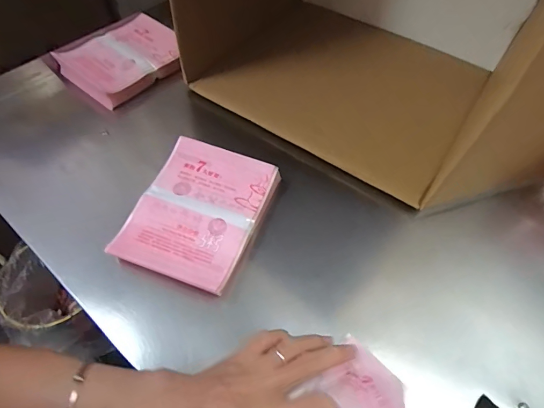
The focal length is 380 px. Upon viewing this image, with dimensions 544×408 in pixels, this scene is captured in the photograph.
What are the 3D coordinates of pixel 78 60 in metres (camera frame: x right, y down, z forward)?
(-0.272, -0.201, 0.529)

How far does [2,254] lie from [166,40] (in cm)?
75.0

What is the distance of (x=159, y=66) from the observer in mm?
535

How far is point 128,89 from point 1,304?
1.979ft

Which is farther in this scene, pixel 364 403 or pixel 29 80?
pixel 29 80

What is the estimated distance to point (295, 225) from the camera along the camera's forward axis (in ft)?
1.743

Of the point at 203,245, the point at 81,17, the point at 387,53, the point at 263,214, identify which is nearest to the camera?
the point at 203,245

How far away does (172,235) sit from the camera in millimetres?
392

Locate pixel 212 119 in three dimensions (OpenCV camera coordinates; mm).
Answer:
(-82, -118, 525)

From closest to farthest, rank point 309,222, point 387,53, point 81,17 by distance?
point 309,222 → point 387,53 → point 81,17

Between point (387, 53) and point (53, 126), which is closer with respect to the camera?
point (387, 53)

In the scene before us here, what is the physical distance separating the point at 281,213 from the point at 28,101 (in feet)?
1.351

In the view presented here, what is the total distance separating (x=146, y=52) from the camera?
54.8cm

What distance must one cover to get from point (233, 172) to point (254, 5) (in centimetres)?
37.0

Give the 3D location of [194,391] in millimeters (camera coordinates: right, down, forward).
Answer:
(-60, 146, 295)

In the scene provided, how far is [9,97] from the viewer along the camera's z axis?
53.9 cm

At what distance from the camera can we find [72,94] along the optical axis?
1.830ft

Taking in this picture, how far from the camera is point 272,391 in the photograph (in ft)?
0.994

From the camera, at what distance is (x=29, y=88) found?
54.3 cm

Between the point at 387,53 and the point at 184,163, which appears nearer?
the point at 184,163

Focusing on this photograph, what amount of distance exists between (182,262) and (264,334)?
10.7 centimetres

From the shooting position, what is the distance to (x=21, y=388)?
0.308 m

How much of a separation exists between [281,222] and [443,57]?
1.187 ft
